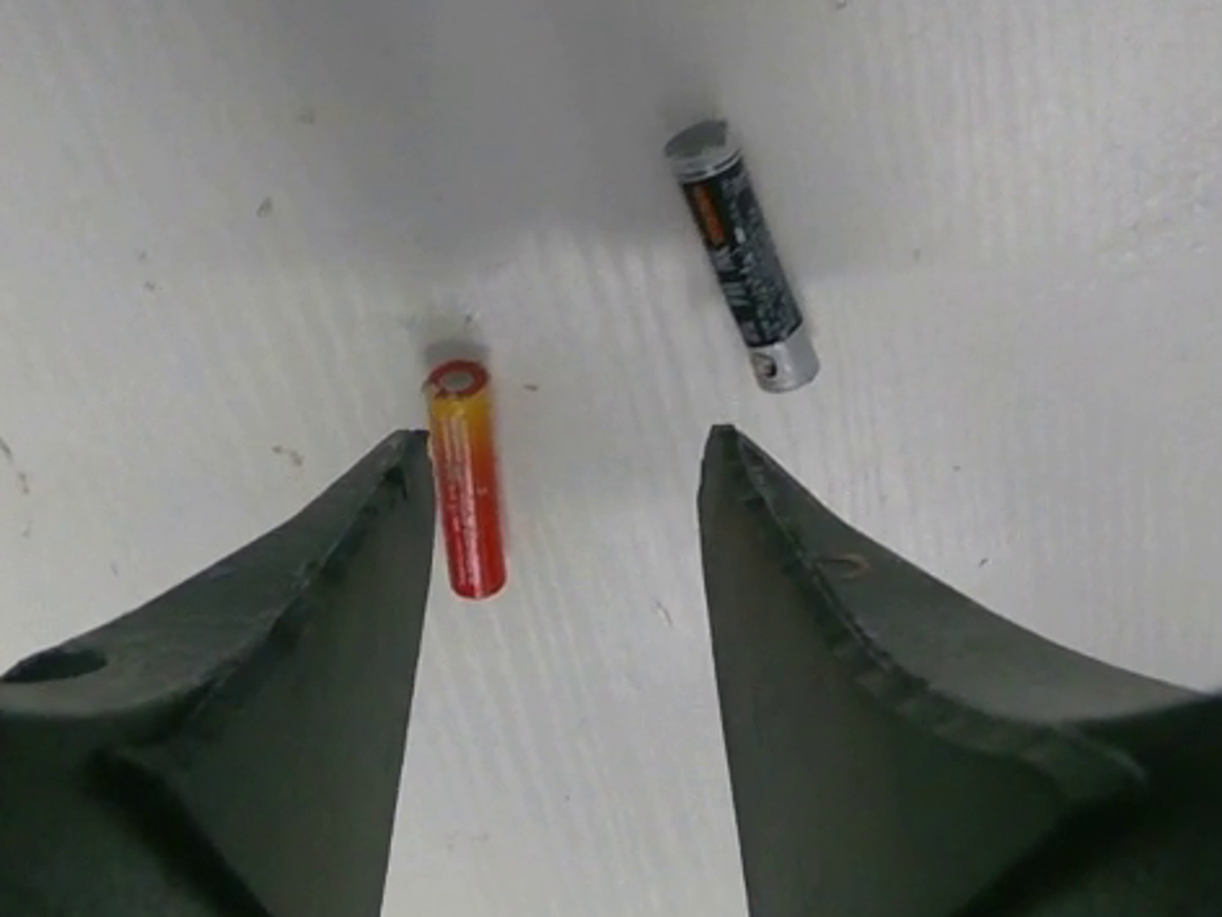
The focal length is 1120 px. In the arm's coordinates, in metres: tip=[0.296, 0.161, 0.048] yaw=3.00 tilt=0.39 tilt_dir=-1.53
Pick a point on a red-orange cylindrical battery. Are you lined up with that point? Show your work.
Red-orange cylindrical battery: at (459, 402)
Going straight down, the gripper lands at: (586, 330)
Error right in the image ≈ -0.021 m
Error up in the image ≈ -0.011 m
Image right, in the arm's axes = (cos(yaw), sin(yaw)) = (cos(3.00), sin(3.00)) = (-0.990, 0.141)
Image up, in the arm's axes = (-sin(yaw), cos(yaw)) = (-0.141, -0.990)
Move = error right × image right + error up × image up = -0.021 × (-0.990, 0.141) + (-0.011) × (-0.141, -0.990) = (0.022, 0.008) m
Target = tip + move = (0.296, 0.161) + (0.022, 0.008) = (0.318, 0.169) m
Length of the move = √(0.022² + 0.008²) = 0.023 m
Lined up (within 0.02 m)? 0.023 ≥ 0.02, so no
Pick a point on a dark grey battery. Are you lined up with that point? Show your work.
Dark grey battery: at (702, 154)
Going straight down, the gripper lands at: (586, 330)
Error right in the image ≈ 0.016 m
Error up in the image ≈ 0.034 m
Image right, in the arm's axes = (cos(yaw), sin(yaw)) = (cos(3.00), sin(3.00)) = (-0.990, 0.141)
Image up, in the arm's axes = (-sin(yaw), cos(yaw)) = (-0.141, -0.990)
Move = error right × image right + error up × image up = 0.016 × (-0.990, 0.141) + 0.034 × (-0.141, -0.990) = (-0.021, -0.031) m
Target = tip + move = (0.296, 0.161) + (-0.021, -0.031) = (0.275, 0.130) m
Length of the move = √((-0.021)² + (-0.031)²) = 0.037 m
Lined up (within 0.02 m)? 0.037 ≥ 0.02, so no
